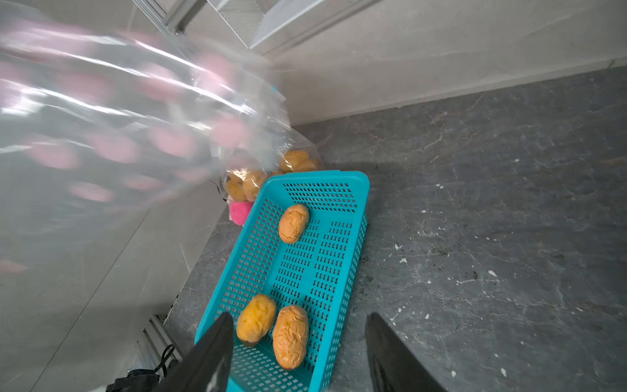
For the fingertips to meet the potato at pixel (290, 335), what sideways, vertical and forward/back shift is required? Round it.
The move is 1 in left, 10 in down and 6 in forward.
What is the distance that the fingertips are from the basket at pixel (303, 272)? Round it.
Estimated at 15 in.
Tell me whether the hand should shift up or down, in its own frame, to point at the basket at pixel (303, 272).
In the gripper frame, pointing straight at the basket at pixel (303, 272) requires the gripper to move down.
